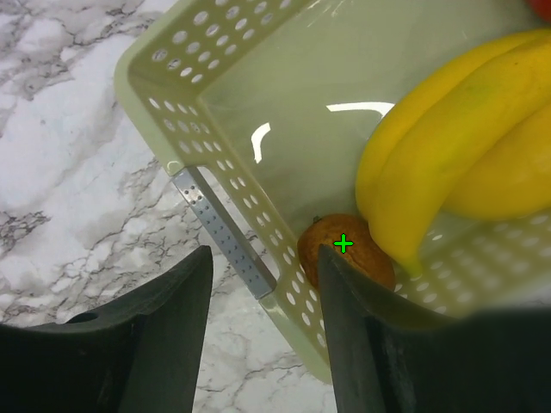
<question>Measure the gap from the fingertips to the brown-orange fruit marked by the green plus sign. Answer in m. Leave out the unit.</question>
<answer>0.072</answer>
